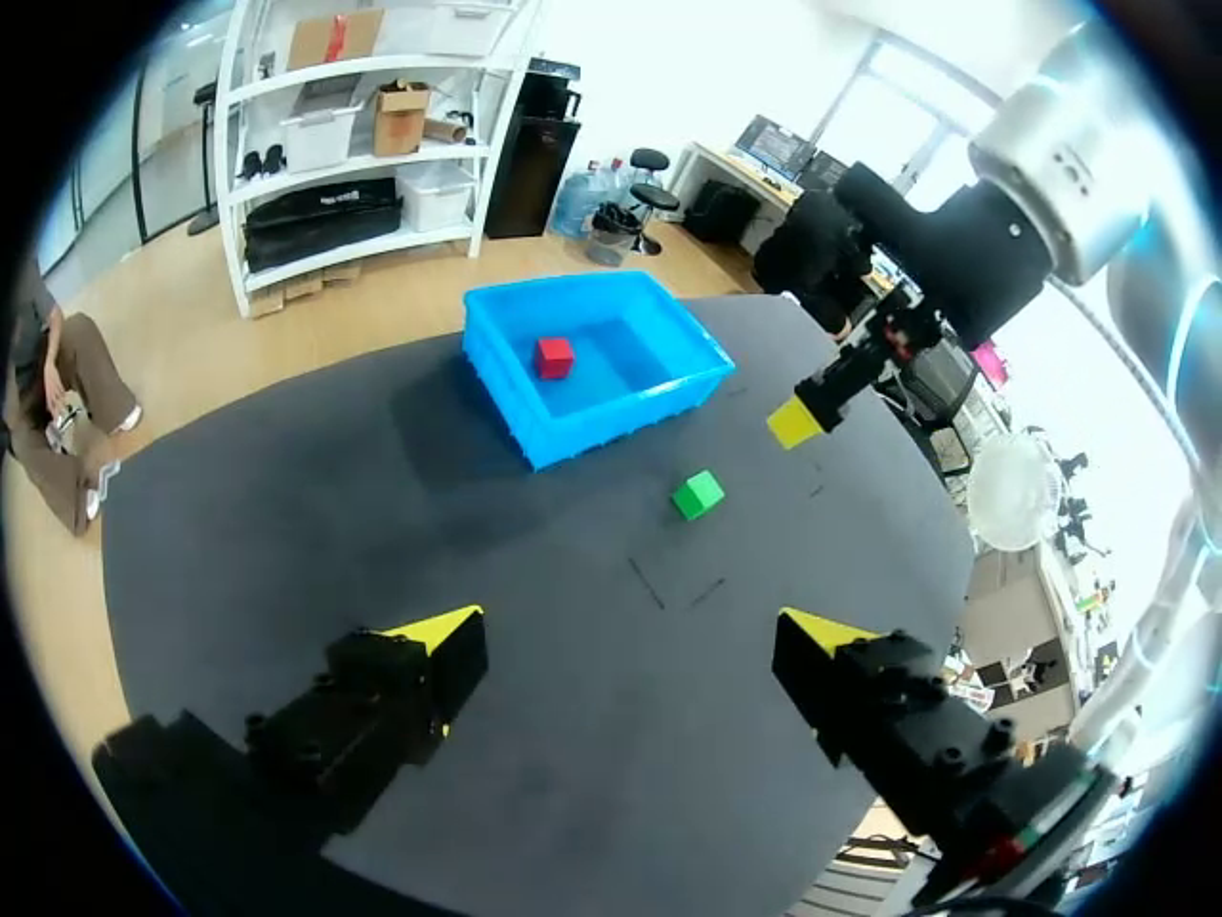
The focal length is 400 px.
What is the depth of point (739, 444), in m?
0.446
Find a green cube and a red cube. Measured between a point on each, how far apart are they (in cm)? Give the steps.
Green cube: pixel (701, 491), depth ~ 34.8 cm
Red cube: pixel (554, 354), depth ~ 36.3 cm
Offset in the image plane ~ 18.5 cm
Depth offset = 36.3 - 34.8 = 1.5 cm
Distance = sqrt(offset in the image plane**2 + depth offset**2) = sqrt(18.5**2 + 1.5**2) = 18.6 cm
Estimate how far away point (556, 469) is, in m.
0.339
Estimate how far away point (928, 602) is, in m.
0.443
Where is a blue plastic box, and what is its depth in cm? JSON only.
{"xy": [646, 362], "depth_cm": 45.5}
